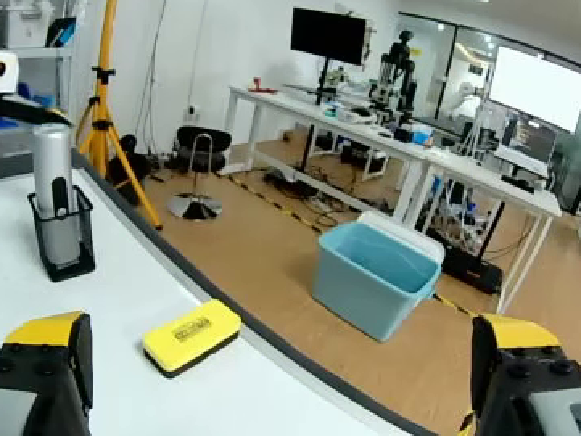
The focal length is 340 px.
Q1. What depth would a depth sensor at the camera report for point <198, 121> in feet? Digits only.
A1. 9.8

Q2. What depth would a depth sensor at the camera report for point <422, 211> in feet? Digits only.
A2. 8.6

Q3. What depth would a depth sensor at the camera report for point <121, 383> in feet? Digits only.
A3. 0.9

